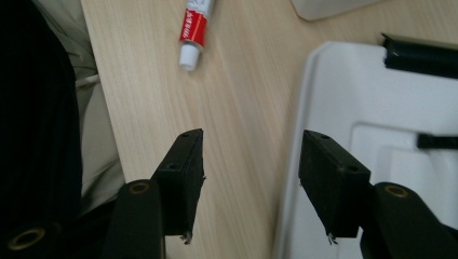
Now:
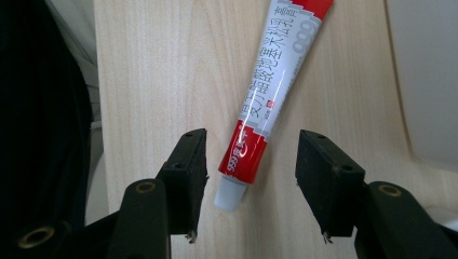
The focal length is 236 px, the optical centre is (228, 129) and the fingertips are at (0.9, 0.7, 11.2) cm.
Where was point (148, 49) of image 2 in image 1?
out of view
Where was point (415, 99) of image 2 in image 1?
out of view
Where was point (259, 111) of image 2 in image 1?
[197, 0]
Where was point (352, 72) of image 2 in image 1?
out of view
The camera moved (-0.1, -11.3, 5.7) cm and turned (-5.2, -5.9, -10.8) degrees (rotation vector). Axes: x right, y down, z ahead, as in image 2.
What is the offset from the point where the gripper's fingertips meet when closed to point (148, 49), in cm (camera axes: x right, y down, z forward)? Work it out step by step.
In image 1: out of view, so can't triangulate
Estimated depth ≈ 15.0 cm
Right of the camera = (x − centre x) × depth / focal length = (148 − 228) × 15.0 / 236 = -5.1 cm
Down from the camera = (y − centre y) × depth / focal length = (49 − 129) × 15.0 / 236 = -5.1 cm
From the fingertips = (right, down, depth) − fingertips = (-5.1, -5.1, 15.0) − (0.9, 0.7, 11.2) = (-6.0, -5.8, 3.8) cm
Would closing now pinch that exact spot? no
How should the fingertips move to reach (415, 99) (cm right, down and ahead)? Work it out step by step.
In image 1: out of view, so can't triangulate
Estimated depth ≈ 12.2 cm
Right of the camera = (x − centre x) × depth / focal length = (415 − 228) × 12.2 / 236 = 9.7 cm
Down from the camera = (y − centre y) × depth / focal length = (99 − 129) × 12.2 / 236 = -1.6 cm
From the fingertips = (right, down, depth) − fingertips = (9.7, -1.6, 12.2) − (0.9, 0.7, 11.2) = (8.8, -2.3, 1.0) cm
Would closing now pinch that exact spot? no
